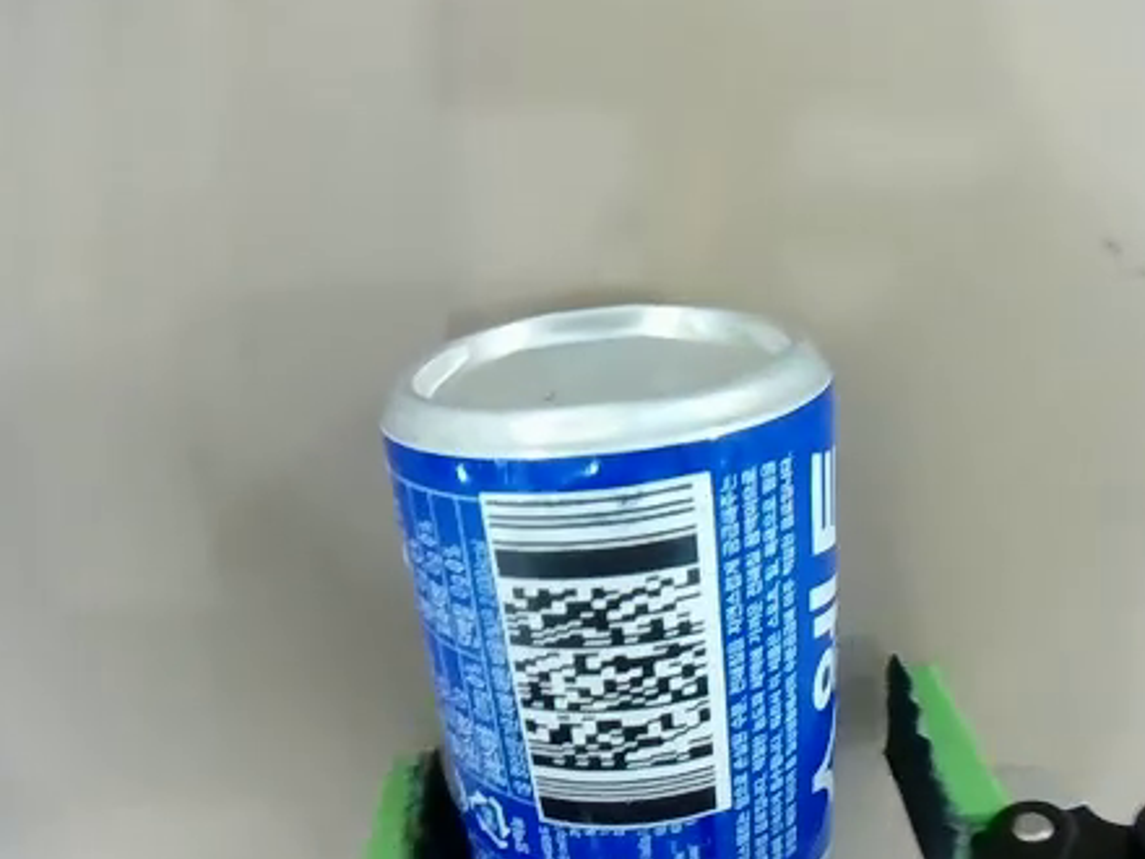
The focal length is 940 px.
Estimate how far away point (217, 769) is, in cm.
15.9
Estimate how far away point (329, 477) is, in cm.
13.7
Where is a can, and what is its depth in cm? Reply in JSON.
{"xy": [615, 469], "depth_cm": 8.8}
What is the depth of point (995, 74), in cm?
11.3
